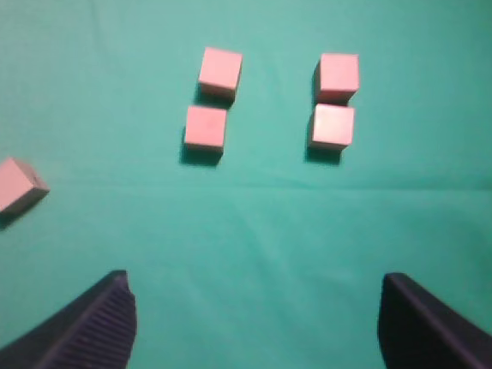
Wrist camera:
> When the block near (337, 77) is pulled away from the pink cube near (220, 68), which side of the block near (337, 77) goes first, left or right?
right
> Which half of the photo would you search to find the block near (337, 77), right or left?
right
